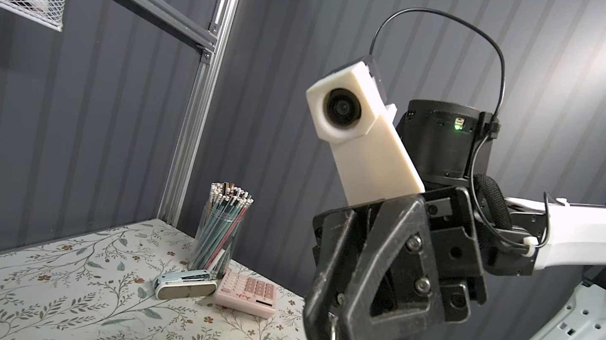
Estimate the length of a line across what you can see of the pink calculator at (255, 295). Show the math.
Real size ≈ 11.7 cm
Edges: (219, 285), (275, 302)
Size in pixels = √((275 − 219)² + (302 − 285)²) = 59 px
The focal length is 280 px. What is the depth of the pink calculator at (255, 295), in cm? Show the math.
Distance from the camera = focal length × real size ÷ size in pixels = 280 × 11.7 ÷ 59 = 55.5 cm
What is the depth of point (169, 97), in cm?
67.5
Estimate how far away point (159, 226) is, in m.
0.727
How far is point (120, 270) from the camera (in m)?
0.532
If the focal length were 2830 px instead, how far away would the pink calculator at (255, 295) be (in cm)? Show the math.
Distance from the camera = focal length × real size ÷ size in pixels = 2830 × 11.7 ÷ 59 = 561.2 cm
